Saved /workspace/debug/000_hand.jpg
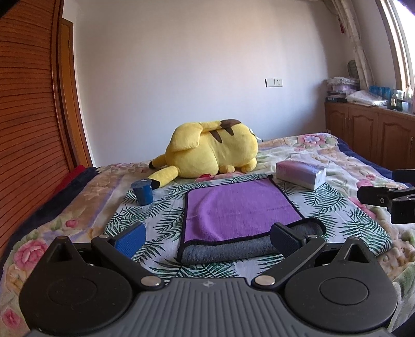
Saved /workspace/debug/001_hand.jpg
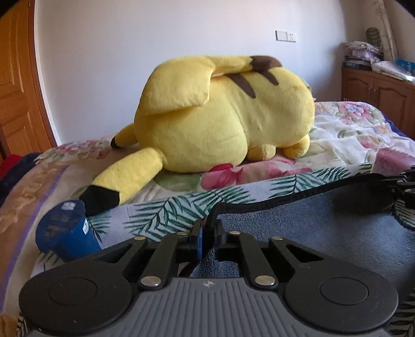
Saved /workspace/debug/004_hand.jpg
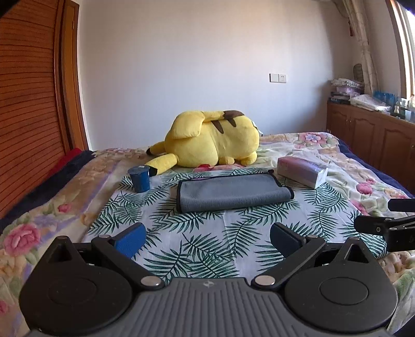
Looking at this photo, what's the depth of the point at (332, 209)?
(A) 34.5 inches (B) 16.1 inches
(B) 16.1 inches
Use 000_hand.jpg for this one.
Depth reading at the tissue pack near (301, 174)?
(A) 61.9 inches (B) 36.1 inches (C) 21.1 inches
(C) 21.1 inches
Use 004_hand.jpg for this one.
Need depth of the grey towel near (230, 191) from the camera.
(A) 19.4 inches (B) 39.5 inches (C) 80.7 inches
(A) 19.4 inches
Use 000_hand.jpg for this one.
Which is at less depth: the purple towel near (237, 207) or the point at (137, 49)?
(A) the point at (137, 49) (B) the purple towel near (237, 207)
(B) the purple towel near (237, 207)
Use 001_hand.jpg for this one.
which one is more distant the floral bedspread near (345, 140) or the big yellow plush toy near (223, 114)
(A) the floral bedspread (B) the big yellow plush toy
(A) the floral bedspread
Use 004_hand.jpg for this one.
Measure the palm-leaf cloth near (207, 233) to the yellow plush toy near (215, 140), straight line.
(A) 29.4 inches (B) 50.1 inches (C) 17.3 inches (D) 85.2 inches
(C) 17.3 inches
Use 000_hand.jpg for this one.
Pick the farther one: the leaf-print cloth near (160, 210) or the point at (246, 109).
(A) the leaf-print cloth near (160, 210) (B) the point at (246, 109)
(B) the point at (246, 109)
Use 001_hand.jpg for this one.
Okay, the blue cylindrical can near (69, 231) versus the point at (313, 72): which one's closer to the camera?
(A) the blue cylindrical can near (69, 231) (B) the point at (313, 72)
(A) the blue cylindrical can near (69, 231)
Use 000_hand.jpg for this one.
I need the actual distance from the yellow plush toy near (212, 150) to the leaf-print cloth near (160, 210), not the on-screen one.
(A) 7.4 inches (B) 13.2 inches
(B) 13.2 inches
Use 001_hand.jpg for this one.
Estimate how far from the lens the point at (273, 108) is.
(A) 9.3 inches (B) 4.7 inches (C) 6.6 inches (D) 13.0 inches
(D) 13.0 inches
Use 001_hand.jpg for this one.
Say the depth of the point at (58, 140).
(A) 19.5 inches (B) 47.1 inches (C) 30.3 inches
(B) 47.1 inches
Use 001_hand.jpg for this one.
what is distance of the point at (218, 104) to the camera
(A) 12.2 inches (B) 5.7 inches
(A) 12.2 inches
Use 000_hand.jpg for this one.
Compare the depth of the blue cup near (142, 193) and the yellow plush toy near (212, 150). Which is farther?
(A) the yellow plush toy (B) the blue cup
(A) the yellow plush toy
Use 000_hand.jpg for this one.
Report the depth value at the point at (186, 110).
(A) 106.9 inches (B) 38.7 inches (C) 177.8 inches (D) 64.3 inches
(D) 64.3 inches
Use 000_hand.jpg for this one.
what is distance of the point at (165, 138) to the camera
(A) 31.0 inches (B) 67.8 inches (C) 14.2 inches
(B) 67.8 inches
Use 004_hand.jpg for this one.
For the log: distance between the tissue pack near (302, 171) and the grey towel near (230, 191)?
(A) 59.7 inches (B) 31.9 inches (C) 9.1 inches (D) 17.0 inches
(C) 9.1 inches
